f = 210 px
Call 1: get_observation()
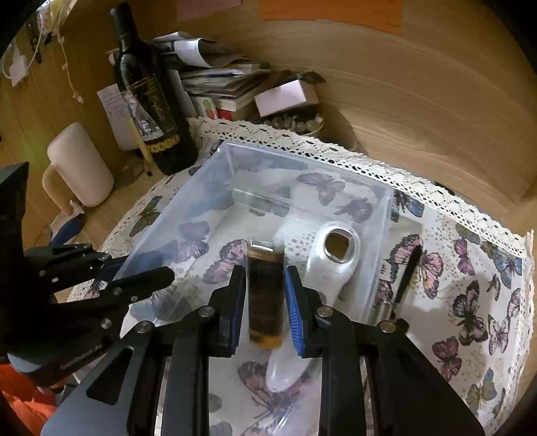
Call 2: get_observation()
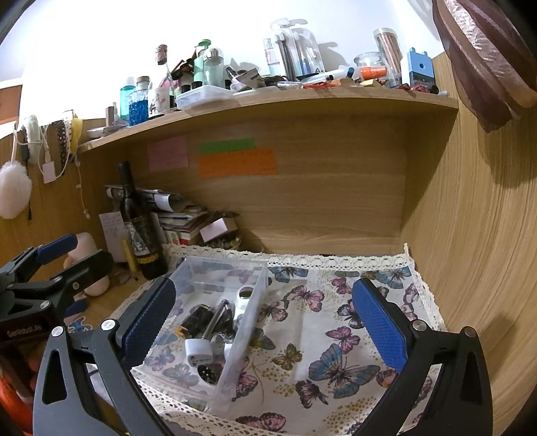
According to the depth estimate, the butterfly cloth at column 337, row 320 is 308 millimeters from the camera.
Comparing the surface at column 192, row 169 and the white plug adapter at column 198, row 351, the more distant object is the surface at column 192, row 169.
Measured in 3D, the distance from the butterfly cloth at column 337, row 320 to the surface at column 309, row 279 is 125 millimeters.
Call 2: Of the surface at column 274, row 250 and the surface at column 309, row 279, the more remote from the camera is the surface at column 274, row 250.
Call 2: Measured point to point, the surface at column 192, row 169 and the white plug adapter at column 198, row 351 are 446 millimeters apart.
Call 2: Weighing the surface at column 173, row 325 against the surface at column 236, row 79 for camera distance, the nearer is the surface at column 236, row 79.
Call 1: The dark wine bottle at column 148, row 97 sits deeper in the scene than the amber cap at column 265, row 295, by 82 millimeters.
